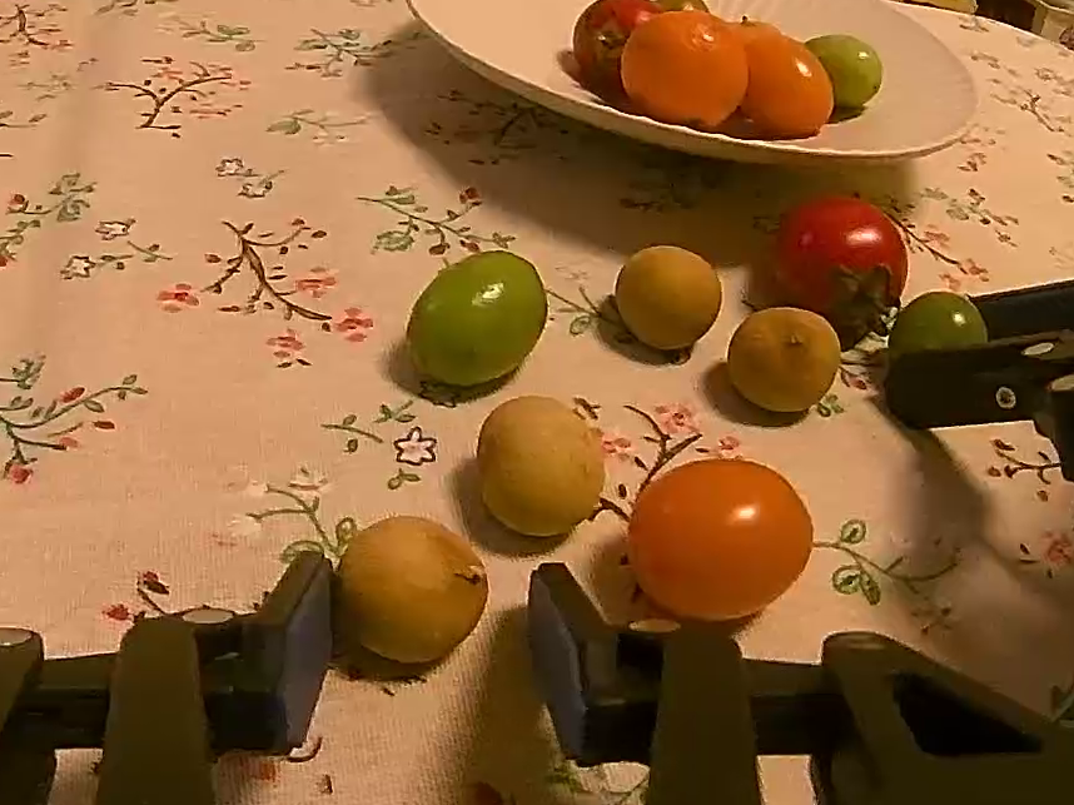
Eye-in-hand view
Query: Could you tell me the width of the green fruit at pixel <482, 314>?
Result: 3.4 centimeters.
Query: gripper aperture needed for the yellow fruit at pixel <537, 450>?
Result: 2.4 centimeters.
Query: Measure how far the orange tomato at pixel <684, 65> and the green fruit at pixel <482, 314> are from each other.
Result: 13.0 centimeters.
